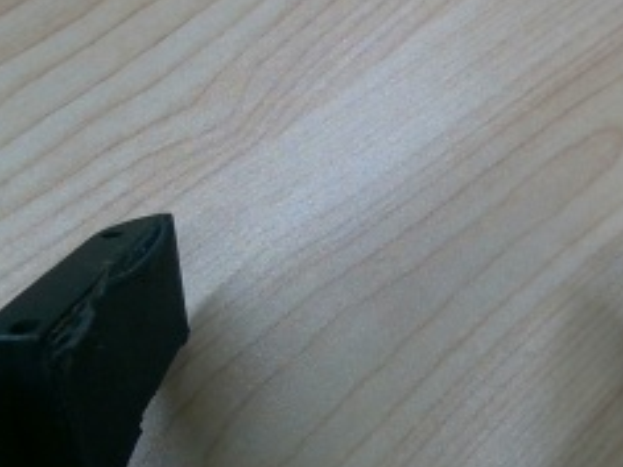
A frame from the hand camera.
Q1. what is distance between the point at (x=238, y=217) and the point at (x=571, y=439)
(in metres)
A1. 0.073

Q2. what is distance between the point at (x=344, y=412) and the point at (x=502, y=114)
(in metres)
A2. 0.070

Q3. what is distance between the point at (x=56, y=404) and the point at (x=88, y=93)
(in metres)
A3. 0.084

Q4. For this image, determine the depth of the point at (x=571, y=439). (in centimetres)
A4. 9.0

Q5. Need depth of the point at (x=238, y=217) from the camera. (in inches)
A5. 4.5

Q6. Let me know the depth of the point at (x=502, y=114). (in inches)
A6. 4.7

